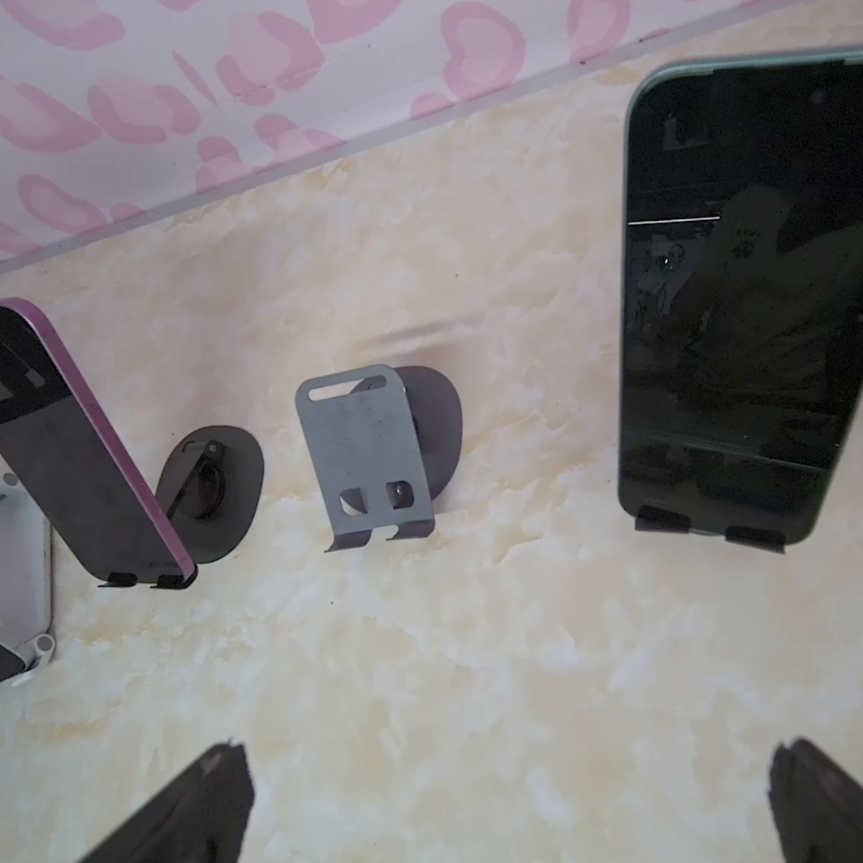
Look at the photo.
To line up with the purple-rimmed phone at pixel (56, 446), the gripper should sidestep left.
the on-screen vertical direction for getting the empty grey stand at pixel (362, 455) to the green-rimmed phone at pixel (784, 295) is up
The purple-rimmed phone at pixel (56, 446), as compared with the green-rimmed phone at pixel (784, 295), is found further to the left in the image.
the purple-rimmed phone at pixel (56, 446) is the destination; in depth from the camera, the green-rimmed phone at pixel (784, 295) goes farther
